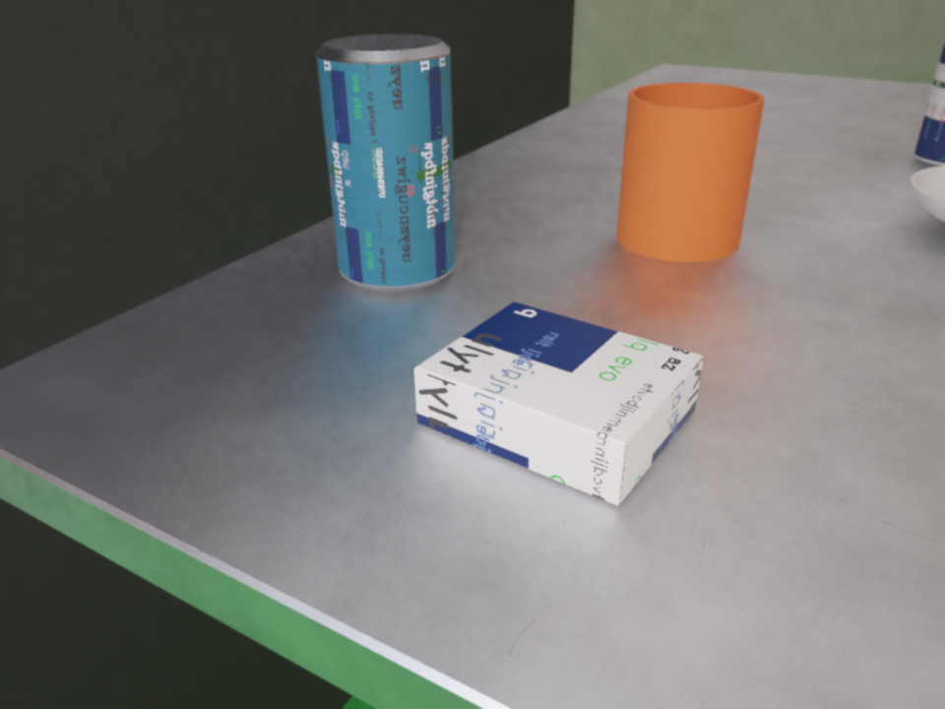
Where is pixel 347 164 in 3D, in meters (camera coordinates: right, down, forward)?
(-0.062, -0.094, 0.383)

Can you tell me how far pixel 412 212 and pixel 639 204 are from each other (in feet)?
0.454

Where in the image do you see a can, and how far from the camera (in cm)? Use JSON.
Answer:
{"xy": [390, 158], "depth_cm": 37.6}

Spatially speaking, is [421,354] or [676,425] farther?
[421,354]

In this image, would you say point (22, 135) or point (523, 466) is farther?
point (22, 135)

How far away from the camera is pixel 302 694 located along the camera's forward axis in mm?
901

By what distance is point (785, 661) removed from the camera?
208 millimetres

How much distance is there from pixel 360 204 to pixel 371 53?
0.072 meters

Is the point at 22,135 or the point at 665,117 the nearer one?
the point at 665,117

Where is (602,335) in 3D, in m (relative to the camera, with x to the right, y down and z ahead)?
(0.053, -0.008, 0.314)

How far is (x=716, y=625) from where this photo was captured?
219 millimetres

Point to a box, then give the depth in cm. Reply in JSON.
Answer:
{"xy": [560, 397], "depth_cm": 27.4}

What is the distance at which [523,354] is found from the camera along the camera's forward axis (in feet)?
0.987

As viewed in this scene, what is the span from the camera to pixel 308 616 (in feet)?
0.741

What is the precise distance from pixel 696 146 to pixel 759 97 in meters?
0.051

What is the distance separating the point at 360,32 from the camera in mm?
708

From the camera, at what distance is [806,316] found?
0.385m

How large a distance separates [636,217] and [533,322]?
0.521 feet

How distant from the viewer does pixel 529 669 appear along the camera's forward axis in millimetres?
207
